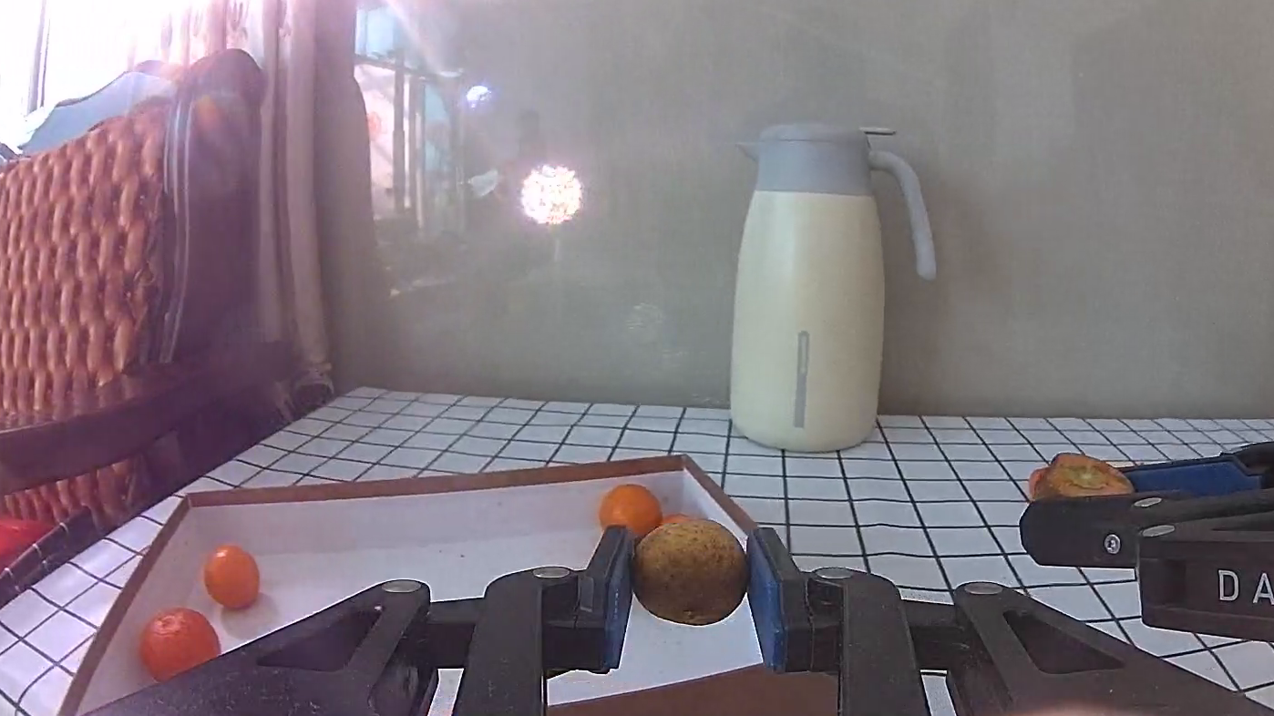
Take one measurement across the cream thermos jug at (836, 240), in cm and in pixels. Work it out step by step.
Actual size ≈ 26.9 cm
Opposite edges: (826, 450), (842, 127)
Size in pixels = √((842 - 826)² + (450 - 127)²) = 323 px
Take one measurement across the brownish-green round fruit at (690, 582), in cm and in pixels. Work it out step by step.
Actual size ≈ 2.2 cm
Opposite edges: (690, 520), (690, 623)
Size in pixels = 623 - 520 = 103 px
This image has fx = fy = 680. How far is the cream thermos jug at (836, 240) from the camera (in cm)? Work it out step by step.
Distance from the camera = focal length × actual size / size in pixels = 680 × 26.9 / 323 = 56.6 cm
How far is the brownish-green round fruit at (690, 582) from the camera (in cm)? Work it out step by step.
Distance from the camera = focal length × actual size / size in pixels = 680 × 2.2 / 103 = 14.5 cm
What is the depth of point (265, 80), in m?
0.620
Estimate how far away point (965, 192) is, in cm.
63.6
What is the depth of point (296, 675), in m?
0.065
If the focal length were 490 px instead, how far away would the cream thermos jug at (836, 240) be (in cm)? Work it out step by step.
Distance from the camera = focal length × actual size / size in pixels = 490 × 26.9 / 323 = 40.8 cm
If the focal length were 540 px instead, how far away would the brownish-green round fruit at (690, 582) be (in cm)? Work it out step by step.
Distance from the camera = focal length × actual size / size in pixels = 540 × 2.2 / 103 = 11.5 cm
